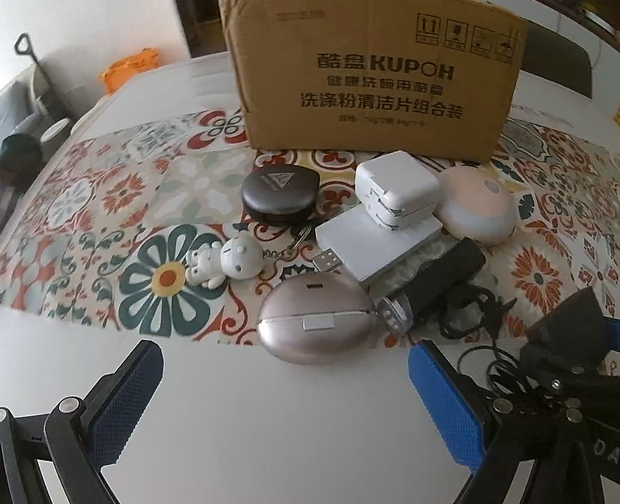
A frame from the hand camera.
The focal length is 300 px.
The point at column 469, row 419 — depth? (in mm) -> Estimated at 64 mm.
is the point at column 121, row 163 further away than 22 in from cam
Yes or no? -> No.
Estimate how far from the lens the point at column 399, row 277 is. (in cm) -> Roughly 18.6 cm.
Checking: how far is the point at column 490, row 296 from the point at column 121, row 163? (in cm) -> Approximately 38.0 cm.
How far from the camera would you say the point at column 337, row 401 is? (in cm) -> The depth is 14.4 cm.
